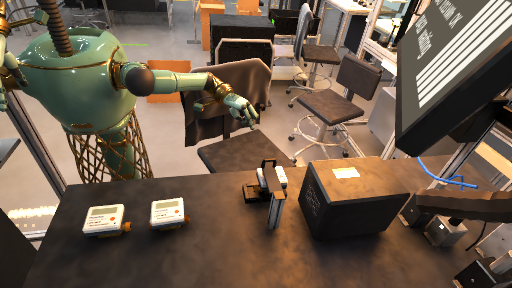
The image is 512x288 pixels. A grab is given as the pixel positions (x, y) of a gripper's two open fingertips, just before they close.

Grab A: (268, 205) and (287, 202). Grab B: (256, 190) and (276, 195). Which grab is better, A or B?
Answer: A

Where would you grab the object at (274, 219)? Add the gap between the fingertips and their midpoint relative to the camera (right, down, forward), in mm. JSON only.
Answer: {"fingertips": [[267, 199], [288, 204]], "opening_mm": 58, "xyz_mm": [61, 161, 727]}

